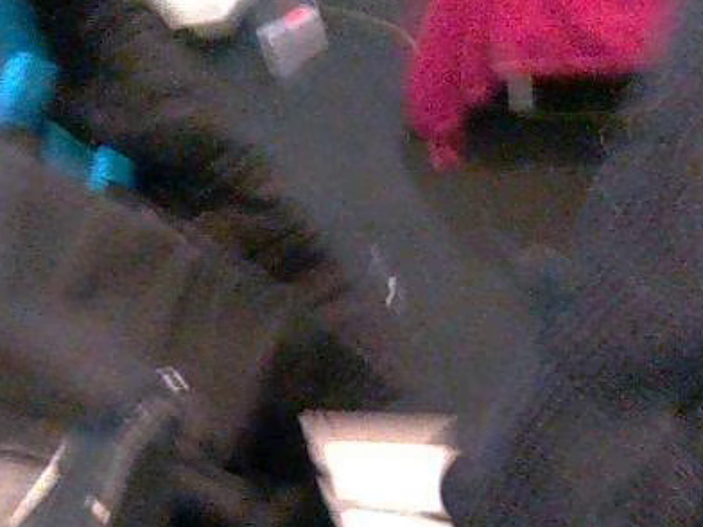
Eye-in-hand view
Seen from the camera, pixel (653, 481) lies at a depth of 8 centimeters.
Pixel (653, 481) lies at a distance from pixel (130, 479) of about 6 centimeters.
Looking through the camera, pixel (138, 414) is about 9 centimeters away.
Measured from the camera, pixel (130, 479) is 8 centimeters away.
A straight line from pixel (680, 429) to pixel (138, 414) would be 6 centimeters long.
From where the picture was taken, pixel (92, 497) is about 8 centimeters away.
